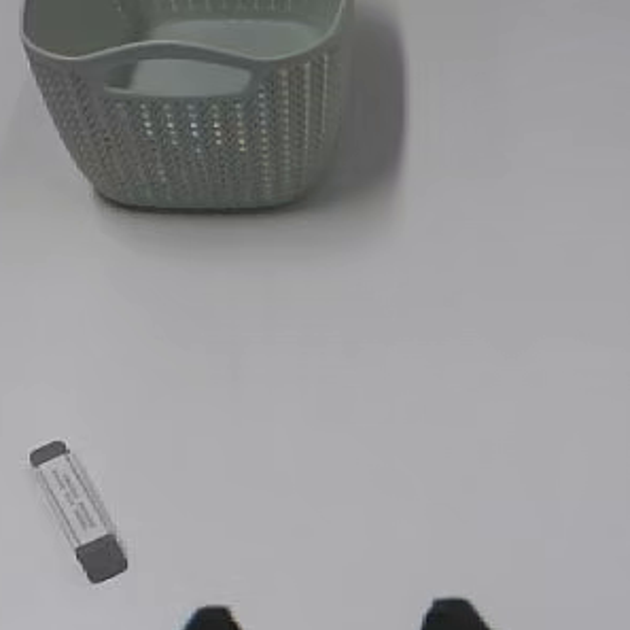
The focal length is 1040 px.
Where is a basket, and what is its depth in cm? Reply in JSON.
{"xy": [194, 102], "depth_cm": 45.9}
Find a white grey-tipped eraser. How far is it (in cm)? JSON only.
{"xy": [66, 484], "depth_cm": 40.3}
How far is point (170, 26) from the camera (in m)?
0.61
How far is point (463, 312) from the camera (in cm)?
46.6
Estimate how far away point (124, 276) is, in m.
0.49
